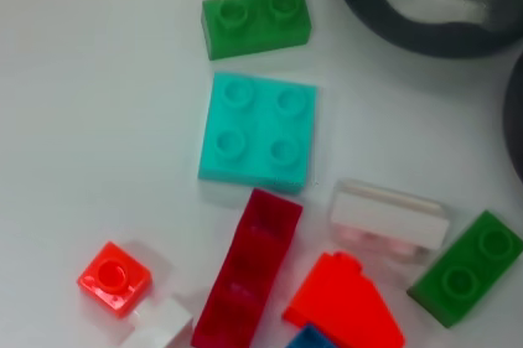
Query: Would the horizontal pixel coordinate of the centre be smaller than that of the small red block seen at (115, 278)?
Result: no
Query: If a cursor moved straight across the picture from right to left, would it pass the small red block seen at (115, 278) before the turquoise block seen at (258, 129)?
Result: no
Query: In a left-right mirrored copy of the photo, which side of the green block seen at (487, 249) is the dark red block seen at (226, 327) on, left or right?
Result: right
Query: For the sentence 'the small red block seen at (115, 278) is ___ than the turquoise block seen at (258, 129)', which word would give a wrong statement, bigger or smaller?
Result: bigger
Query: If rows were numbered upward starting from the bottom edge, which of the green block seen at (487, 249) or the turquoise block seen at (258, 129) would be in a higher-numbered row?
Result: the turquoise block
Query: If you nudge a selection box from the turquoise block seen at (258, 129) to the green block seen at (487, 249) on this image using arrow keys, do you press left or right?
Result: right
